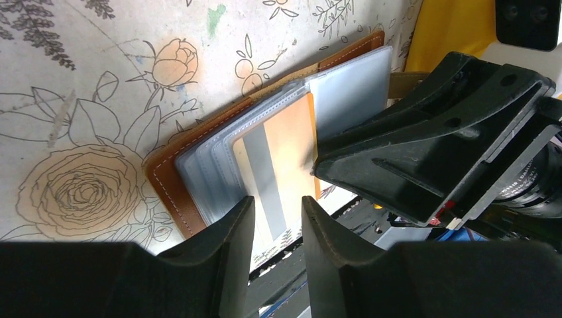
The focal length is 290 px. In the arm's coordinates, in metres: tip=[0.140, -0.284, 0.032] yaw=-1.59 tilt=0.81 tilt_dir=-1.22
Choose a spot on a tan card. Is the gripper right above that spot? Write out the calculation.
Tan card: pixel (291, 152)
Going straight down, the gripper lands at: (265, 189)
Offset right in the picture ≈ 0.020 m
Offset up in the picture ≈ 0.014 m
Picture right, in the arm's axes = (cos(yaw), sin(yaw)) = (cos(-1.59), sin(-1.59)) = (-0.019, -1.000)
Picture up, in the arm's axes = (-sin(yaw), cos(yaw)) = (1.000, -0.019)
Move = offset right * picture right + offset up * picture up = 0.020 * (-0.019, -1.000) + 0.014 * (1.000, -0.019) = (0.014, -0.020) m
Target = tip + move = (0.140, -0.284) + (0.014, -0.020) = (0.154, -0.304) m
Length of the move = sqrt(0.014^2 + (-0.020)^2) = 0.024 m
Lined up (within 0.02 m)? 0.024 >= 0.02, so no
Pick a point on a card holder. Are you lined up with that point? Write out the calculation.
Card holder: pixel (173, 182)
Going straight down, the gripper lands at: (265, 189)
Offset right in the picture ≈ -0.043 m
Offset up in the picture ≈ 0.023 m
Picture right, in the arm's axes = (cos(yaw), sin(yaw)) = (cos(-1.59), sin(-1.59)) = (-0.019, -1.000)
Picture up, in the arm's axes = (-sin(yaw), cos(yaw)) = (1.000, -0.019)
Move = offset right * picture right + offset up * picture up = -0.043 * (-0.019, -1.000) + 0.023 * (1.000, -0.019) = (0.024, 0.043) m
Target = tip + move = (0.140, -0.284) + (0.024, 0.043) = (0.164, -0.241) m
Length of the move = sqrt(0.024^2 + 0.043^2) = 0.049 m
Lined up (within 0.02 m)? 0.049 >= 0.02, so no
